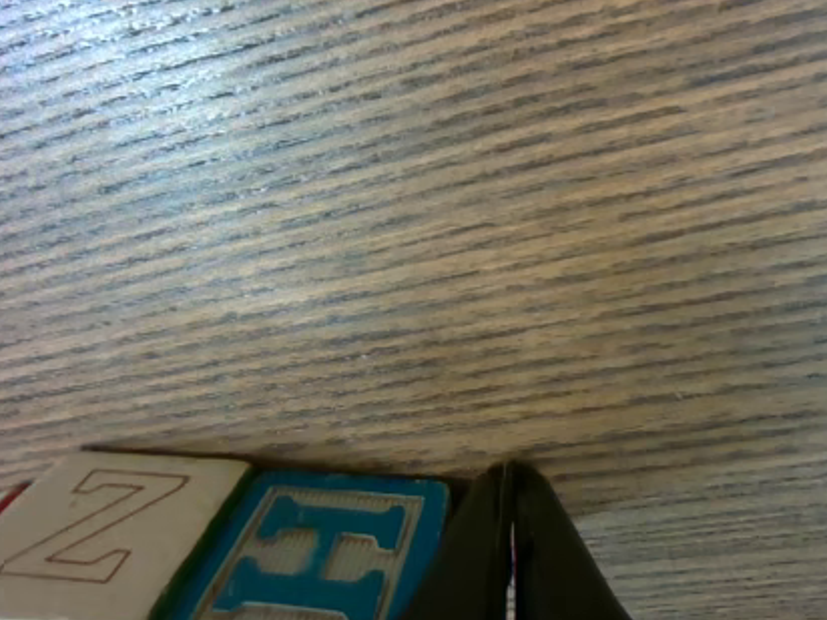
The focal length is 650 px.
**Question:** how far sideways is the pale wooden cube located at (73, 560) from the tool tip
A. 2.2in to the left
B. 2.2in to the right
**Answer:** A.

